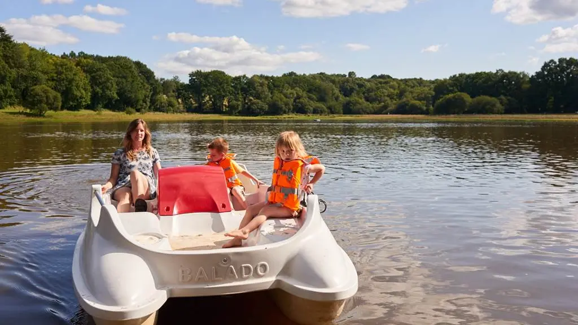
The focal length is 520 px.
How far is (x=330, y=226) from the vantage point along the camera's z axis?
8.72 metres

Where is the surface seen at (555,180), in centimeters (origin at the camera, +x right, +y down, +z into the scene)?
(708, 49, 1385)

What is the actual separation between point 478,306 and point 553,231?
150 inches

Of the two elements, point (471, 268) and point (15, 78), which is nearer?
point (471, 268)

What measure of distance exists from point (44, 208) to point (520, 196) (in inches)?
390

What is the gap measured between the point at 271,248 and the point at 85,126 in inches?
2221

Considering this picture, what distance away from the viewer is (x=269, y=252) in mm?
4281

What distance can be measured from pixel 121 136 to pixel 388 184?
27082mm

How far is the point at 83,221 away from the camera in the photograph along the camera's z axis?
29.6ft

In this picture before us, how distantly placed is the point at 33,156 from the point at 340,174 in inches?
493

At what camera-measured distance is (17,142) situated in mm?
27844

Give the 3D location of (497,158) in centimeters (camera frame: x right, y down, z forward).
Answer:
(790, -14, 1980)

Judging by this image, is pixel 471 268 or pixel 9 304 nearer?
pixel 9 304

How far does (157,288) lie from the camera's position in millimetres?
4078

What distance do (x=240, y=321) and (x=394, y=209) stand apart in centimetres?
589

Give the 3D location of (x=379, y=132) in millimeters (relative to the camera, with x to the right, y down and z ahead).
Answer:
(7666, -2555, 44125)

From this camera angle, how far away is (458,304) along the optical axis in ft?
17.5

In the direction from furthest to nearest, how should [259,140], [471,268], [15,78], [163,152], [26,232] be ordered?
[15,78] → [259,140] → [163,152] → [26,232] → [471,268]

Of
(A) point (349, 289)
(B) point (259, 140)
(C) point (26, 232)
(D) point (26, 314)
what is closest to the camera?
(A) point (349, 289)

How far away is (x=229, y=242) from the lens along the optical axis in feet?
16.7

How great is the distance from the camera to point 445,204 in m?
10.5

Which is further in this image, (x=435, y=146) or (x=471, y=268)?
(x=435, y=146)

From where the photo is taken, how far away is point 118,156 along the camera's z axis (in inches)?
285
